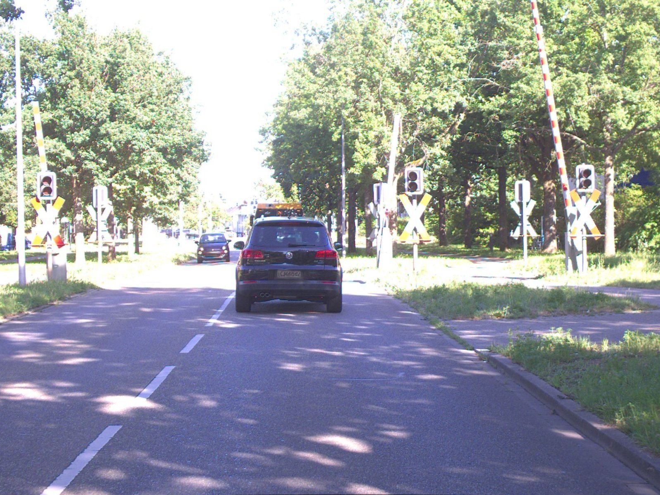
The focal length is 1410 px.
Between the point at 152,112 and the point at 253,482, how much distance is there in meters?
46.8

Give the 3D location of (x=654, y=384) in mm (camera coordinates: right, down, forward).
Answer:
(2595, 1084, 11282)

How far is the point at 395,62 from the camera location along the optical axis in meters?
52.5

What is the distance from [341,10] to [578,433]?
48.3 m

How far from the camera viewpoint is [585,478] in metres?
8.71

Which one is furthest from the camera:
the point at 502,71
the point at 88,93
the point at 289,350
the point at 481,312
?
the point at 502,71

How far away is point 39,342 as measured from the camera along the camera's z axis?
1928cm

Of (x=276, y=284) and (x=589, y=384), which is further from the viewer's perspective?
(x=276, y=284)

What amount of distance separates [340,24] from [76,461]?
49373mm

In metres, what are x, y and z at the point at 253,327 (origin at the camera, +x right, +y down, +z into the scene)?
(-1.14, 1.18, 20.91)

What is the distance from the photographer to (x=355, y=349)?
1749 cm

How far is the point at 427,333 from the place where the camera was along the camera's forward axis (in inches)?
785

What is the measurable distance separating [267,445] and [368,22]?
1738 inches

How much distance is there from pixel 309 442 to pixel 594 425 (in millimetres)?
2153

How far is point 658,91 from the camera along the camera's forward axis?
4733 cm

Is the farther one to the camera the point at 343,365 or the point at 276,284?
the point at 276,284

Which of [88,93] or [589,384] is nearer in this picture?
[589,384]

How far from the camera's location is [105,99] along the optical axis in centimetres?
5290

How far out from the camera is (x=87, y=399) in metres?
12.7

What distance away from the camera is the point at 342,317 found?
23.2 m

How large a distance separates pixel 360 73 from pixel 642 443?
162 ft

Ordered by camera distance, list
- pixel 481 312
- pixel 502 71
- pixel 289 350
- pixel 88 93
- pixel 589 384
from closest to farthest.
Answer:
1. pixel 589 384
2. pixel 289 350
3. pixel 481 312
4. pixel 88 93
5. pixel 502 71

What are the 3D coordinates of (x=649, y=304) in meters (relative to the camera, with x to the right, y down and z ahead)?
(5.46, 0.97, 24.10)
